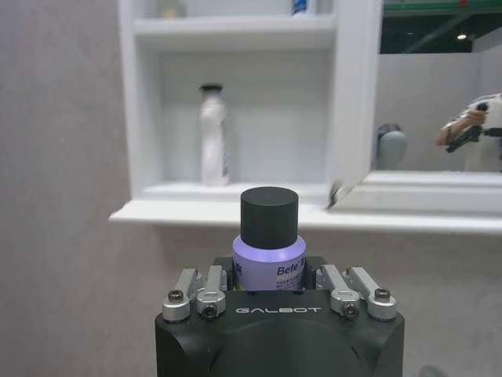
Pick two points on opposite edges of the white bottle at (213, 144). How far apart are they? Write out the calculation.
Real size ~ 14.5 cm
Edges: (212, 84), (214, 185)
Apparent size = sqrt((214 - 212)**2 + (185 - 84)**2) = 101 px
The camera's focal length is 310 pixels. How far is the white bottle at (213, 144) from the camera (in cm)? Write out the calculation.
Distance from the camera = focal length * real size / apparent size = 310 * 14.5 / 101 = 44.5 cm
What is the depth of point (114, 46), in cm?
50.4
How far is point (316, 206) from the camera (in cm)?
41.8
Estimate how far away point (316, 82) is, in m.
0.475
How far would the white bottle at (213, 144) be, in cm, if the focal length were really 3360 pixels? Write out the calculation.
Distance from the camera = focal length * real size / apparent size = 3360 * 14.5 / 101 = 482.4 cm
